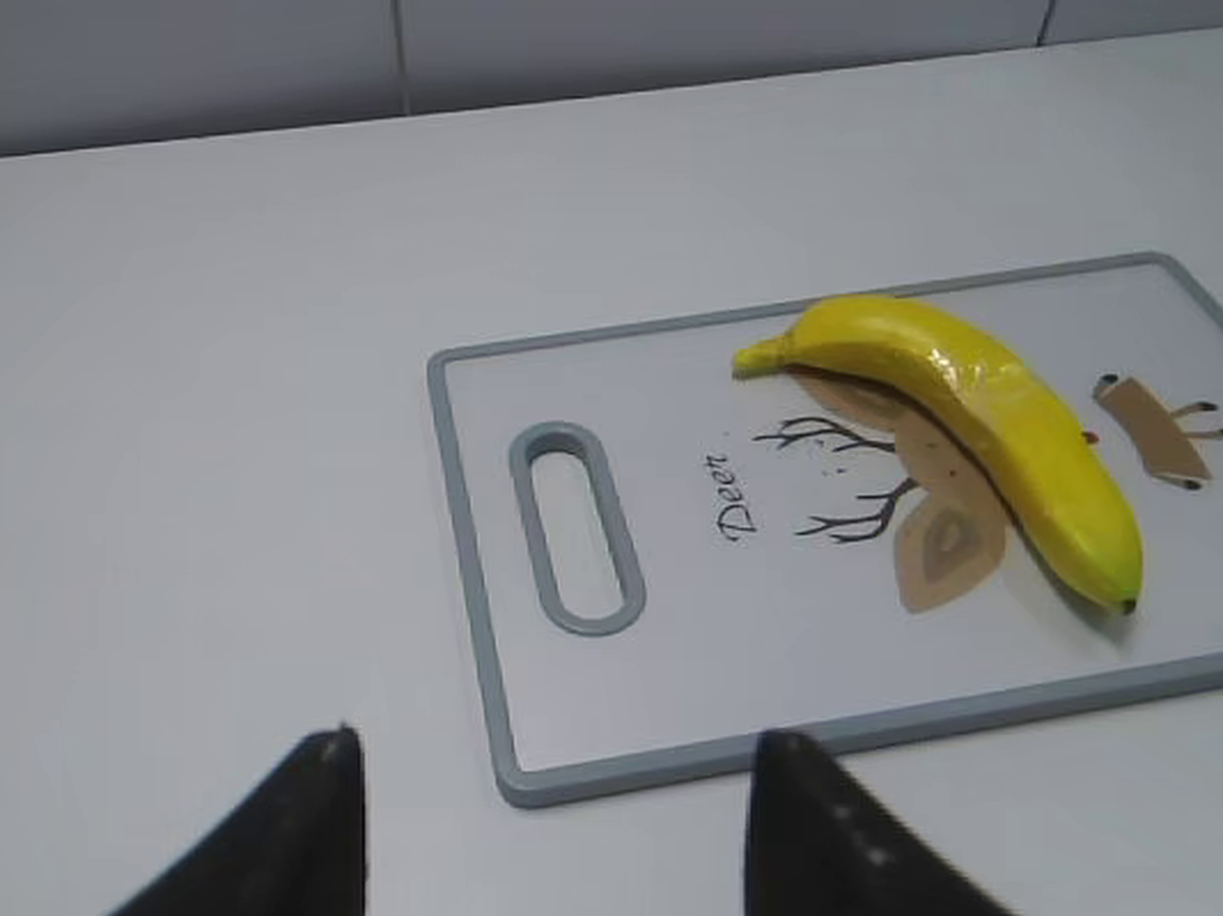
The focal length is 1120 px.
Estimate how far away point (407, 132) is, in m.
0.655
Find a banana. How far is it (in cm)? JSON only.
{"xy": [907, 345], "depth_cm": 46.5}
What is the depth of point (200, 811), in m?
0.377
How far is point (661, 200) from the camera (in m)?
0.598
